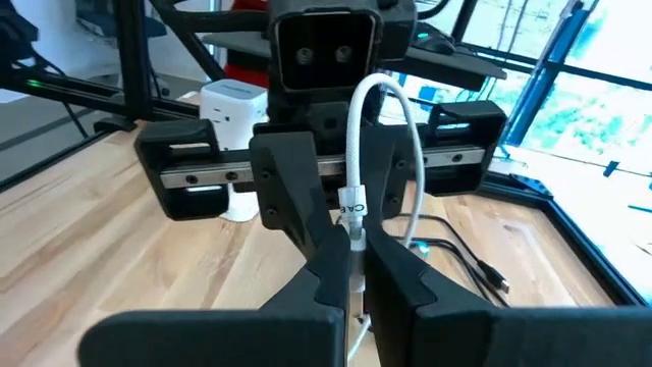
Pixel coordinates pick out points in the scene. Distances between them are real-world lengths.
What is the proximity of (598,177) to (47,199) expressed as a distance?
13.806 feet

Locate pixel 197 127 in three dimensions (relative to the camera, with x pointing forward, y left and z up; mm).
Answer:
(155, 61, 27)

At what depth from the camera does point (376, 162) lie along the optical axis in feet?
0.49

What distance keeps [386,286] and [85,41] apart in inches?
120.83

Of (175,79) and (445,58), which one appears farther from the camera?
(175,79)

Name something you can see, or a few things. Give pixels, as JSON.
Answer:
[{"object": "white USB cable", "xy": [350, 153]}]

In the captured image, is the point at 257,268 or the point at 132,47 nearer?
the point at 257,268

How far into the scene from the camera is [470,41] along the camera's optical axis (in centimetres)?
293.1

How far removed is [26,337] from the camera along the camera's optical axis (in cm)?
24.3

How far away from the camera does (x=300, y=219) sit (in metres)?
0.14

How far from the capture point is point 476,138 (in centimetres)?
17.8

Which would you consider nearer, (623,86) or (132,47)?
(132,47)

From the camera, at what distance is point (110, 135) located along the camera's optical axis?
510mm

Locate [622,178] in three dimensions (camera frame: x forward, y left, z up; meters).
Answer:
(3.388, -3.067, 0.061)

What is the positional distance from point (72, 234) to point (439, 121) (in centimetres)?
36.2

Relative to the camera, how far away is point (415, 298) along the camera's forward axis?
0.06 meters

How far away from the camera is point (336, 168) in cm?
17.1

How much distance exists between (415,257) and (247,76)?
3.127 ft
